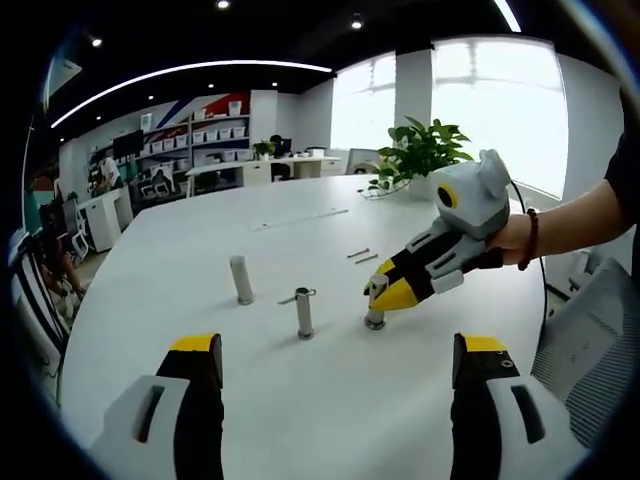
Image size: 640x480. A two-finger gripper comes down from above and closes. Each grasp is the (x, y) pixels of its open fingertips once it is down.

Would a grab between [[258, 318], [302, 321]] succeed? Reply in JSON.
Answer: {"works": false, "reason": "finger_hits_object"}

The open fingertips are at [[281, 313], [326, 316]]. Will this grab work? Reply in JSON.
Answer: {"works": true}

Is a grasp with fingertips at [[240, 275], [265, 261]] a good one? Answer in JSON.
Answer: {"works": false, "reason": "finger_hits_object"}

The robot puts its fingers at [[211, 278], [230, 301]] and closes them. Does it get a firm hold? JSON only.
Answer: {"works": false, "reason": "misses"}

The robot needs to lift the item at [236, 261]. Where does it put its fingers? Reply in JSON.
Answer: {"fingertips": [[226, 283], [256, 276]]}

